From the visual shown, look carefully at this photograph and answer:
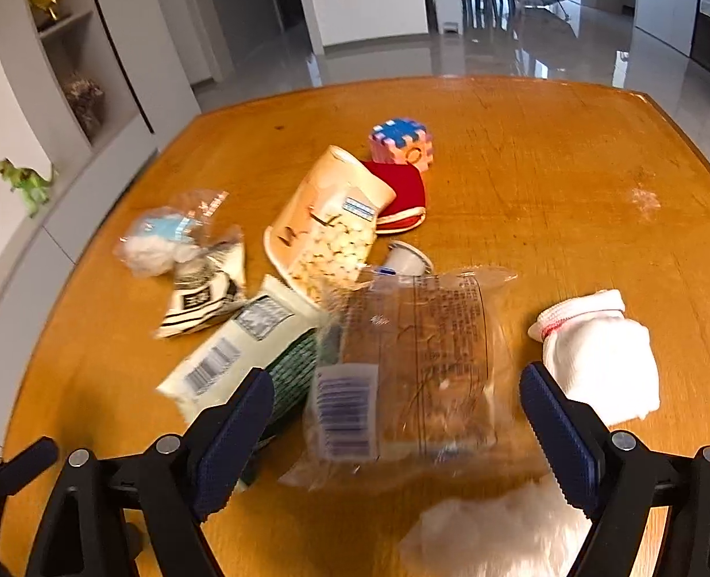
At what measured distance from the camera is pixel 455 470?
0.15 metres

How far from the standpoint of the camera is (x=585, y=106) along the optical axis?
31.8 cm

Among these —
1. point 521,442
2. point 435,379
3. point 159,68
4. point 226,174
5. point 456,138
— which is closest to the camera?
point 435,379

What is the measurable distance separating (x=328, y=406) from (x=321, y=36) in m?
2.50

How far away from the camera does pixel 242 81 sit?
6.570 ft

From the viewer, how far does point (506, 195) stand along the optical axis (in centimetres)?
24.7

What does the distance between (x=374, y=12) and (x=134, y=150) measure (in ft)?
5.64

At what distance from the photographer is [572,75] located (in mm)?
1395

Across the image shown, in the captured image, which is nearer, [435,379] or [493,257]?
[435,379]

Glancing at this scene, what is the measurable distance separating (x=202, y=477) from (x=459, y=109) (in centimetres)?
39.9

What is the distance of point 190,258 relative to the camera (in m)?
0.23

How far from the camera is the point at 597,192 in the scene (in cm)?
23.0

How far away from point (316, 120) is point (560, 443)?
41.0 cm

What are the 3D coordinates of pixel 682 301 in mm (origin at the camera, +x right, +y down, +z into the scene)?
(215, 11, 159)

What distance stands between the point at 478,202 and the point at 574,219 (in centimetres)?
7.5

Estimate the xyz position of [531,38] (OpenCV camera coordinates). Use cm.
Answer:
(125.3, -187.3, 188.9)

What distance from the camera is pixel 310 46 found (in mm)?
2258

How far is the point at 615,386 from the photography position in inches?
4.78

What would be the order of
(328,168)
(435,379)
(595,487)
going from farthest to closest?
(328,168) > (435,379) > (595,487)

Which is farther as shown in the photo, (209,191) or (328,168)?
(209,191)

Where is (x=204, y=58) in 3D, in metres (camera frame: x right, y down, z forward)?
(-1.171, -1.658, 2.023)

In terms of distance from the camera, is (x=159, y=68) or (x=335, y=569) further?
(x=159, y=68)

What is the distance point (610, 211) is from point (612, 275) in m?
0.07
